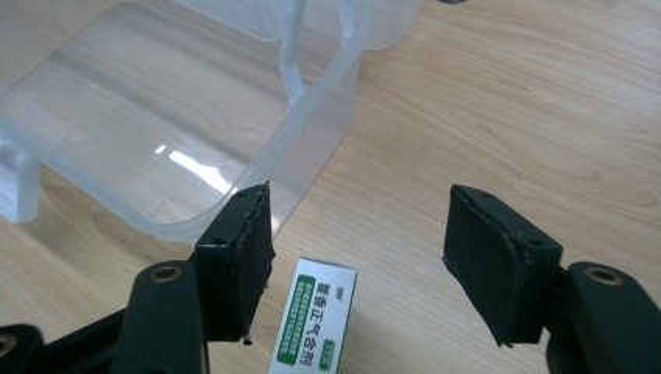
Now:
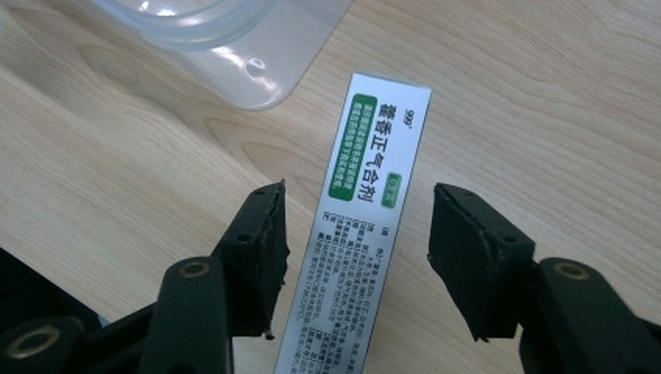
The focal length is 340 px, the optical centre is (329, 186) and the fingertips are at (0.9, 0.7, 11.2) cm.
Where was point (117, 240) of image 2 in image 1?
out of view
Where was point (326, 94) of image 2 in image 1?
[295, 251]
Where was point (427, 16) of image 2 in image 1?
[376, 186]
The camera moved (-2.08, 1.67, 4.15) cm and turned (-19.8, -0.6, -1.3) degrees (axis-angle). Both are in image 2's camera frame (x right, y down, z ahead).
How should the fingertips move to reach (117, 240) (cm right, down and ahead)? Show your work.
Same point in image 1: out of view, so can't triangulate
Estimated depth ≈ 20.5 cm
Right of the camera = (x - centre x) × depth / focal length = (117 - 329) × 20.5 / 340 = -12.8 cm
Down from the camera = (y - centre y) × depth / focal length = (240 - 186) × 20.5 / 340 = 3.3 cm
Offset = (right, down, depth) - fingertips = (-12.8, 3.3, 20.5) - (0.9, 0.7, 11.2) = (-13.7, 2.6, 9.3) cm
Between the fingers? no
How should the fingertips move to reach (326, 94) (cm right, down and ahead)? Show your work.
Same point in image 1: (295, 251)
Lens distortion: small
With the camera's turn undone = (295, 251) rotated by (19.8, 0.6, 1.3) degrees = (299, 132)
Shift in y = 132 - 94 = 38 px
Pixels from centre = 132 - 186 = -54 px
Depth = (focal length × move down - pixels from centre × move ahead) / shift = (340 × 1.67 - (-54) × 4.15) / 38 = (567.8 - (-224.1)) / 38 = 791.9 / 38 = 20.8 cm
Right of the camera = (x - centre x) × depth / focal length = (326 - 329) × 20.8 / 340 = -0.2 cm
Down from the camera = (y - centre y) × depth / focal length = (94 - 186) × 20.8 / 340 = -5.6 cm
Offset = (right, down, depth) - fingertips = (-0.2, -5.6, 20.8) - (0.9, 0.7, 11.2) = (-1.1, -6.3, 9.6) cm
Between the fingers? no
